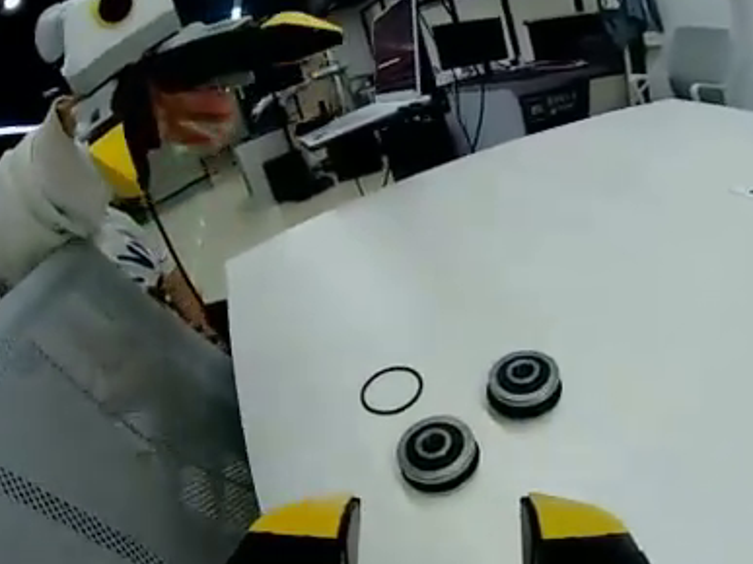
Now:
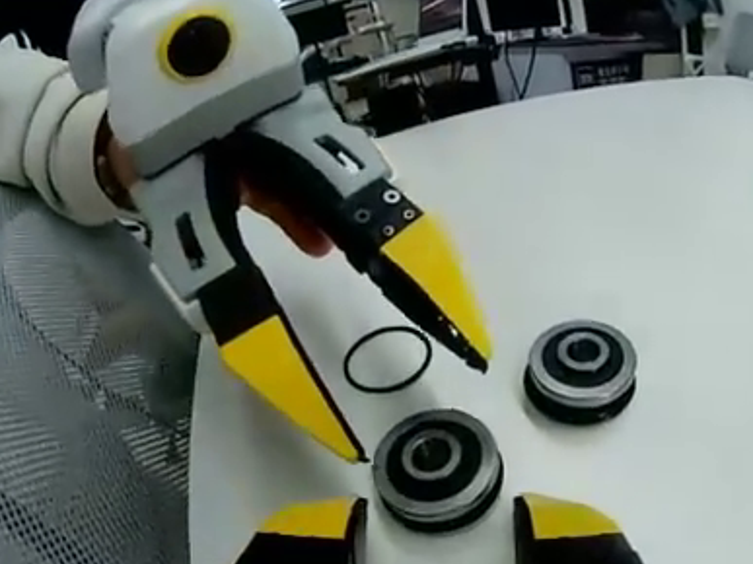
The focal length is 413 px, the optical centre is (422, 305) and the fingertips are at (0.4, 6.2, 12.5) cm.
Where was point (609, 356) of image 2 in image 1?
[541, 374]
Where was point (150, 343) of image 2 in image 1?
[195, 393]
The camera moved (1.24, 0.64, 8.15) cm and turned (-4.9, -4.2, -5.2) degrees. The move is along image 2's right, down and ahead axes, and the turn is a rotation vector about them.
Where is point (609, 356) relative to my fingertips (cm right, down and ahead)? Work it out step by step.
Same point in image 1: (541, 374)
Lens distortion: too large to triangulate
Depth ~ 14.0 cm
Right of the camera ~ 6.9 cm
Down from the camera ~ 1.9 cm
From the fingertips = (right, down, depth) - fingertips = (6.9, 1.9, 14.0) - (0.4, 6.2, 12.5) = (6.5, -4.3, 1.5) cm
Between the fingers? no
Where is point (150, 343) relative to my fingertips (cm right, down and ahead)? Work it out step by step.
Same point in image 1: (195, 393)
Lens distortion: too large to triangulate
Depth ~ 22.7 cm
Right of the camera ~ -17.8 cm
Down from the camera ~ 2.5 cm
From the fingertips = (right, down, depth) - fingertips = (-17.8, 2.5, 22.7) - (0.4, 6.2, 12.5) = (-18.2, -3.7, 10.2) cm
Between the fingers? no
